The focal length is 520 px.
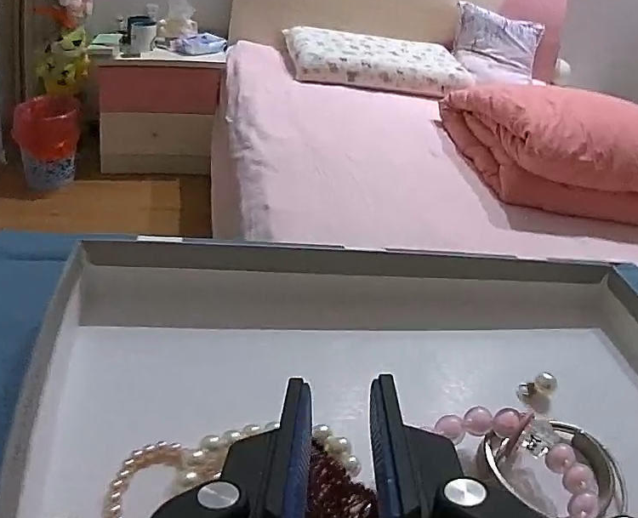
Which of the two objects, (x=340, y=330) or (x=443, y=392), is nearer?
(x=443, y=392)

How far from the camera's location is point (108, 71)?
163.8 centimetres

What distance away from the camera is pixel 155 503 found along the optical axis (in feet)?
0.562

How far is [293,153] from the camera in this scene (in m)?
1.192

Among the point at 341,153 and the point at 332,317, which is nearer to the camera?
the point at 332,317

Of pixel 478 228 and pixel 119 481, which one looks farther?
pixel 478 228

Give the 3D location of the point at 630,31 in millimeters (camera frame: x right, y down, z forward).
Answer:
(1622, -1200, 2215)

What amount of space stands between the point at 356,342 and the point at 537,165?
3.217 ft

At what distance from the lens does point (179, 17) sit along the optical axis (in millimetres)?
1777

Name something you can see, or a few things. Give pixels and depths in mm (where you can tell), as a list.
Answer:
- silver bangle (600, 457)
- pink bead bracelet (483, 418)
- small pearl earring (543, 385): 247 mm
- white tray (342, 261): 276 mm
- dark red bead bracelet (342, 501)
- pearl strand (147, 462)

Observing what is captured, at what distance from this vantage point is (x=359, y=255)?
278 mm

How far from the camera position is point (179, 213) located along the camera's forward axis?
5.611 ft

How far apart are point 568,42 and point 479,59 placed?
68.0 centimetres

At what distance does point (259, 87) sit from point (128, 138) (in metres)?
0.574

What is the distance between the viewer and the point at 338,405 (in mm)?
229

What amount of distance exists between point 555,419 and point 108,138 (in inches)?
72.78

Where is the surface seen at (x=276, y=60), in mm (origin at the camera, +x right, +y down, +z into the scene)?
(-154, -708, 1785)

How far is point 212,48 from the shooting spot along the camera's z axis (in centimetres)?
176.6
